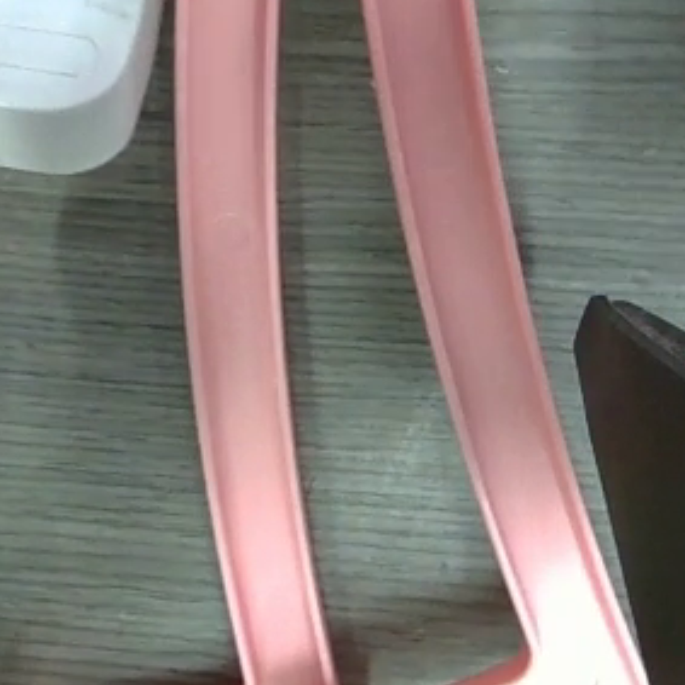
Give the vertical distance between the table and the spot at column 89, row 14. approximately 2.1 cm
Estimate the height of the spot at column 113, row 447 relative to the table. approximately 0.0 cm
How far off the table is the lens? approximately 16.7 cm
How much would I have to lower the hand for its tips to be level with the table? approximately 2.6 cm
